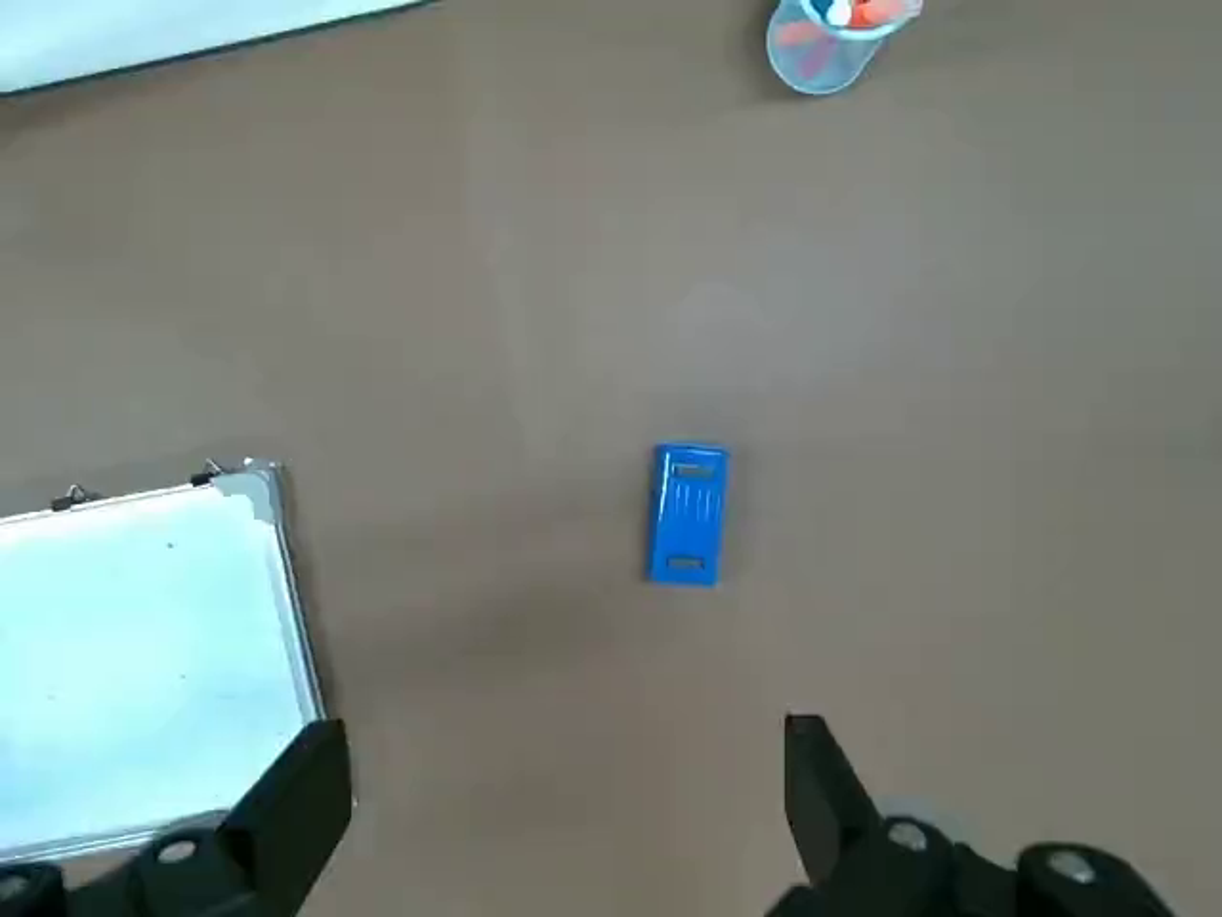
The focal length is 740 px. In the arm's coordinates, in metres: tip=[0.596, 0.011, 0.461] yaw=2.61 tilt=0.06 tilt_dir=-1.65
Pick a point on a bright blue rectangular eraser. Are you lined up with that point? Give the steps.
Bright blue rectangular eraser: pixel (690, 469)
Where the gripper would land: (619, 494)
Error right in the image ≈ 0.054 m
Error up in the image ≈ 0.024 m
Image right, in the arm's axes = (cos(yaw), sin(yaw)) = (cos(2.61), sin(2.61)) = (-0.862, 0.507)
Image up, in the arm's axes = (-sin(yaw), cos(yaw)) = (-0.507, -0.862)
Move = error right × image right + error up × image up = 0.054 × (-0.862, 0.507) + 0.024 × (-0.507, -0.862) = (-0.059, 0.007) m
Target = tip + move = (0.596, 0.011) + (-0.059, 0.007) = (0.537, 0.018) m
Distance to move = √((-0.059)² + 0.007²) = 0.059 m
Lined up (within 0.02 m)? 0.059 ≥ 0.02, so no
